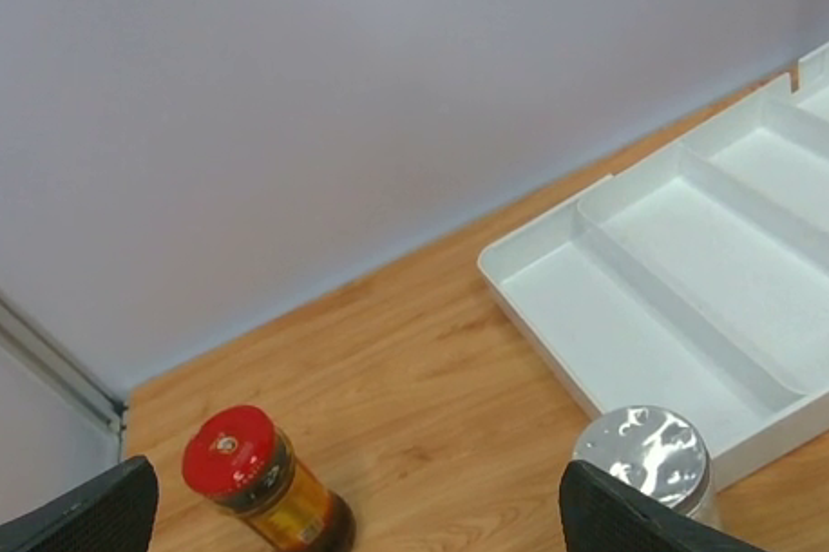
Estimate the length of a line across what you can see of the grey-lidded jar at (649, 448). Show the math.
Real span ≈ 5.6 cm
Edge pixels: (594, 420), (711, 480)
Span in pixels = √((711 - 594)² + (480 - 420)²) = 131 px
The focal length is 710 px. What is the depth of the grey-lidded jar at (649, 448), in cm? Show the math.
Distance = focal length × real span / span in pixels = 710 × 5.6 / 131 = 30.4 cm
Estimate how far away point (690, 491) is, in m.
0.288
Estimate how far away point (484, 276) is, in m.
0.588
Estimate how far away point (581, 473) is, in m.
0.137
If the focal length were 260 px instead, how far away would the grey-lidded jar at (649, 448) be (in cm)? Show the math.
Distance = focal length × real span / span in pixels = 260 × 5.6 / 131 = 11.1 cm
